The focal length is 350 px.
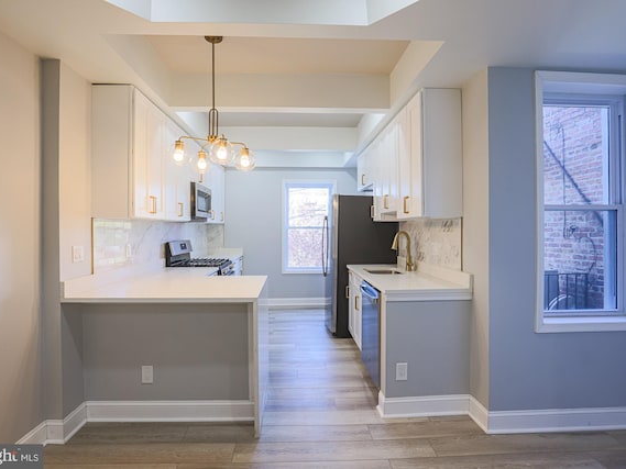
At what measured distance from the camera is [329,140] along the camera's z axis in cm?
455

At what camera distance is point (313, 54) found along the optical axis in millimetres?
2604

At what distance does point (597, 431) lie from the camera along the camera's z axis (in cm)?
224

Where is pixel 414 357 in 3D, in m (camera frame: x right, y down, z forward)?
(0.71, 0.87, 2.43)

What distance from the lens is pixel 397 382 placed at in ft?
7.98

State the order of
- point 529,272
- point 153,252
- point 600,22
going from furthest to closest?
point 153,252 → point 529,272 → point 600,22

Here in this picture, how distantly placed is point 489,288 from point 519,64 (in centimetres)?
145

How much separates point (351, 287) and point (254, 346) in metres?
1.76

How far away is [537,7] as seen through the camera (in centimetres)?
162

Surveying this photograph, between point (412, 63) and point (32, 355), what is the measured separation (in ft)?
9.94

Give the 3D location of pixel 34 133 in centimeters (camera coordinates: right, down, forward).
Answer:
(-162, -59, 205)

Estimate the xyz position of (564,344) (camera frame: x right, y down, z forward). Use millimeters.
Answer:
(1663, 725, 2260)

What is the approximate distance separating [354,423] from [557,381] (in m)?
1.36

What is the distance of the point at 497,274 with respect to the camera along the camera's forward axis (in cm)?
223

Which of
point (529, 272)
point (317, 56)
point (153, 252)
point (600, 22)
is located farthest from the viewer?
point (153, 252)

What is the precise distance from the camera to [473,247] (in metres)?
2.42

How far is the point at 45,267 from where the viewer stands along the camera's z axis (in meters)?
2.13

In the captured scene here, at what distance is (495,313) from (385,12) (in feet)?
6.19

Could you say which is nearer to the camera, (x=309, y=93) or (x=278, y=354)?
(x=309, y=93)

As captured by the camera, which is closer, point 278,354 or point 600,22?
point 600,22

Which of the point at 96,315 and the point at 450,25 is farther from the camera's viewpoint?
the point at 96,315

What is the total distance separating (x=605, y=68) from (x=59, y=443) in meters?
4.18

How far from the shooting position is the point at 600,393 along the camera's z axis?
227 centimetres
